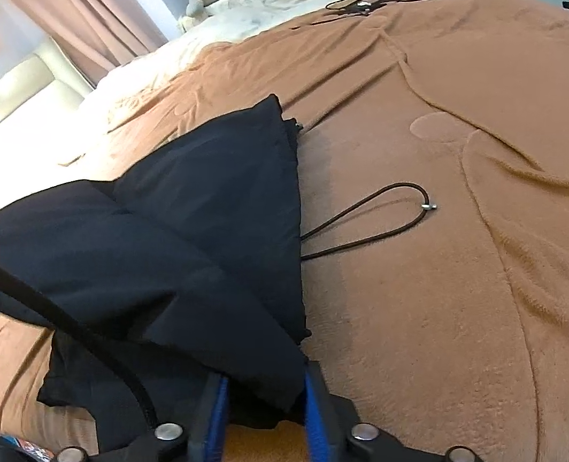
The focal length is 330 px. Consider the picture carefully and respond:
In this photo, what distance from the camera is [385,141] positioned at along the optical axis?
0.237 meters

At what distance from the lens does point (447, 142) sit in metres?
0.210

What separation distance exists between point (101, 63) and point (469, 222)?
5.506 ft

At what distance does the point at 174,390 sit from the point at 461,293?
0.434 feet

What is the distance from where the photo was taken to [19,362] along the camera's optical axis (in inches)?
10.14

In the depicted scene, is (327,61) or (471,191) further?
(327,61)

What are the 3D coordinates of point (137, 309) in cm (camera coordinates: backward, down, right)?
(-11.3, 2.8, -5.4)

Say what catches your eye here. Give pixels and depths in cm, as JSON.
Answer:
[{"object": "orange blanket-covered bed", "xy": [510, 193], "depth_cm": 16.0}]

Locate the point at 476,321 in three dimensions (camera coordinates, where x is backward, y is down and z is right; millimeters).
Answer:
(-124, 35, 84)

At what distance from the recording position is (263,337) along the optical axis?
0.116 metres

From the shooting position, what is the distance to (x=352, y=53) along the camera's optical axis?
376 mm

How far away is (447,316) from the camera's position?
0.433 feet

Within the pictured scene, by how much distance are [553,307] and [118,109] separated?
1004 mm

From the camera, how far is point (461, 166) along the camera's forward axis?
0.189m

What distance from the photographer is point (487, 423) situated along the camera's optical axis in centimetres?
9.4

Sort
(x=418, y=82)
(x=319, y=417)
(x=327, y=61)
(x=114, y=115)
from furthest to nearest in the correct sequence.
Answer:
(x=114, y=115), (x=327, y=61), (x=418, y=82), (x=319, y=417)

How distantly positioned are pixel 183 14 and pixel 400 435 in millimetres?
1678

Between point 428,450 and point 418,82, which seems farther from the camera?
point 418,82
